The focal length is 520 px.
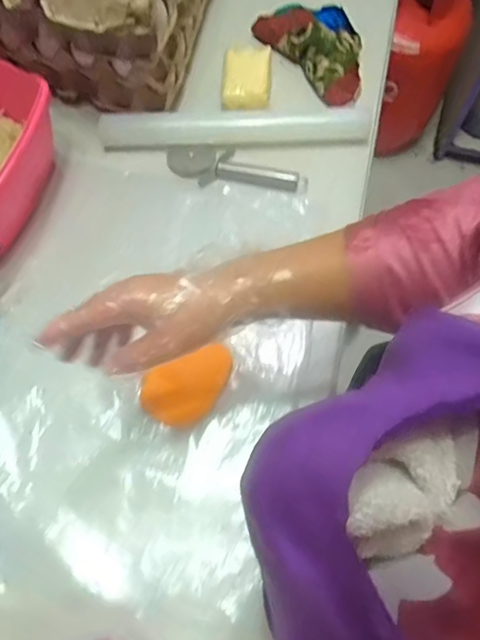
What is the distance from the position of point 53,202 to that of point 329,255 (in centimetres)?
43.4

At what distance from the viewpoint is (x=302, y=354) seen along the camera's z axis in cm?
57.6

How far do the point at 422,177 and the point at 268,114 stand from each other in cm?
104.0

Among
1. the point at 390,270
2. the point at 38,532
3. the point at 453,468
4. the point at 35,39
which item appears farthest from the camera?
the point at 35,39

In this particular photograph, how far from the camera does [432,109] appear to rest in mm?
1422

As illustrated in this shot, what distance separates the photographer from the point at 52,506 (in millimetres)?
539

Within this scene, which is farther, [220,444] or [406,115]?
[406,115]

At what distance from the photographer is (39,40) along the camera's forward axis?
638mm

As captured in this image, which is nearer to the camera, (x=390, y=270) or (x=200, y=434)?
(x=390, y=270)

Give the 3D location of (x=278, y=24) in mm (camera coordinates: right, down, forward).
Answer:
(53, -408, 739)

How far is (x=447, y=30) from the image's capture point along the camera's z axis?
3.993 ft

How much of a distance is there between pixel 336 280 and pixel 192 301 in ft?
0.33

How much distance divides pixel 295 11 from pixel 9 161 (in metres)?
0.44

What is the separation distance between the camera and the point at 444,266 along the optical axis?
349mm

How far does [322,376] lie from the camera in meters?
0.57

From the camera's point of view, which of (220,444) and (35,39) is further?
(35,39)

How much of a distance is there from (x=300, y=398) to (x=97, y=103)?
1.546ft

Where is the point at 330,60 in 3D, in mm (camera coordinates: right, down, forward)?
(119, -340, 699)

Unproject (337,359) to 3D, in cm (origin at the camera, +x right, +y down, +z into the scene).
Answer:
(10.5, 4.2, 56.0)

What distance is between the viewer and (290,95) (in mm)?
763

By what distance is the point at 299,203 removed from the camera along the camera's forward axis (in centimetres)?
65.7

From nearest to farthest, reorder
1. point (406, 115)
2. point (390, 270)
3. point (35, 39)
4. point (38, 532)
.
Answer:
point (390, 270) < point (38, 532) < point (35, 39) < point (406, 115)

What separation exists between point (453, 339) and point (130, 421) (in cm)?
41.1
